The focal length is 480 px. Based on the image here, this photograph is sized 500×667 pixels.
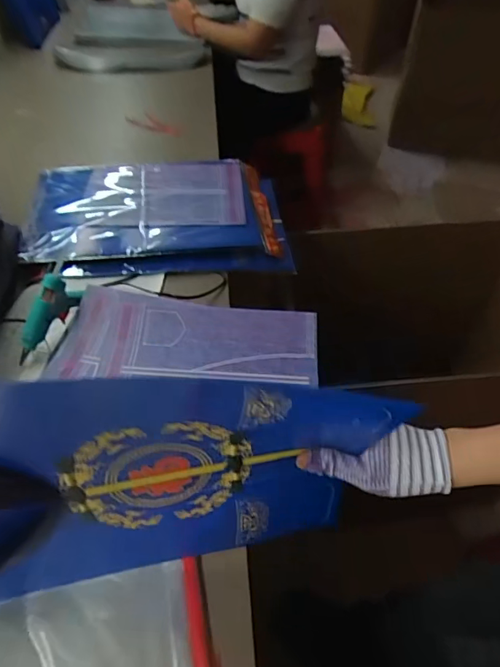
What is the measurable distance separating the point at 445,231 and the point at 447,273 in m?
0.19

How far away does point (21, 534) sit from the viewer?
40.1 centimetres

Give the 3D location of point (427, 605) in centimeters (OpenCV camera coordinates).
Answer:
(29.9, 45.8, 81.1)

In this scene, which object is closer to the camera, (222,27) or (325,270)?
(325,270)

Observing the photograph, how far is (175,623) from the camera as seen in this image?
0.45 metres

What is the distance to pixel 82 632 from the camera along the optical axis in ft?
1.44

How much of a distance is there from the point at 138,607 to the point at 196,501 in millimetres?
130

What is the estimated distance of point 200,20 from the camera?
1738 mm

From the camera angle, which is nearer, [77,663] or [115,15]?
[77,663]

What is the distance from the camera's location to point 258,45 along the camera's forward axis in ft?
5.84

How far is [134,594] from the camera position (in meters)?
0.46

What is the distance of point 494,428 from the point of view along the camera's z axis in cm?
39.0

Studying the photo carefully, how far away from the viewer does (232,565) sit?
47.3cm

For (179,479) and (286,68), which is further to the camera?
(286,68)

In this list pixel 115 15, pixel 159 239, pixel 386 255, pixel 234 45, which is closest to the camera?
pixel 159 239

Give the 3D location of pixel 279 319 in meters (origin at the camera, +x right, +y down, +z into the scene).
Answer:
(0.040, -0.019, 0.665)

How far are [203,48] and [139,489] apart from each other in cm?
171.3

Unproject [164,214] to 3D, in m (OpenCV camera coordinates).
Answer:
(-0.152, -0.212, 0.856)

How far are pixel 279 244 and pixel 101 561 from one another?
0.55m

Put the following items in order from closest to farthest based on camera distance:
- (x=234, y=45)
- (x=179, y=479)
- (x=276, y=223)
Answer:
(x=179, y=479), (x=276, y=223), (x=234, y=45)

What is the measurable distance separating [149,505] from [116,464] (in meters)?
0.07

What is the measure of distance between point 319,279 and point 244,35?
1.12 metres

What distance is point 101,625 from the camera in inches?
17.45
